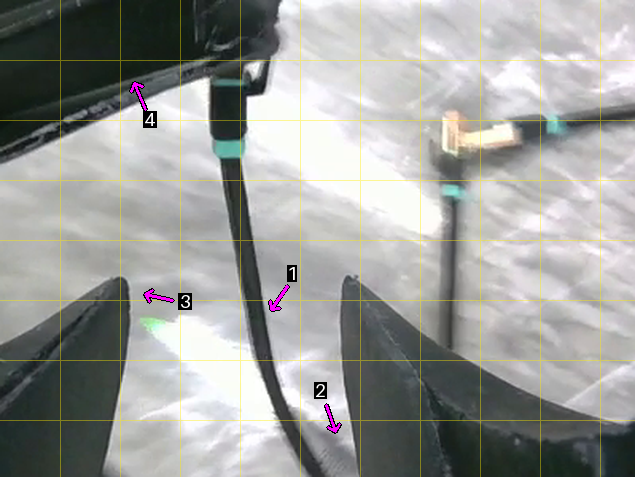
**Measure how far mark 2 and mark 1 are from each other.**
Around 0.068 m

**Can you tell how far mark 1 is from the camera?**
Around 0.327 m

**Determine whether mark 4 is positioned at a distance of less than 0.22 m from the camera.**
Yes

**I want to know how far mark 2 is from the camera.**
Around 0.312 m

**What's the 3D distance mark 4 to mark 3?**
Around 0.223 m

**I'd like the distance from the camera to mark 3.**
Around 0.341 m

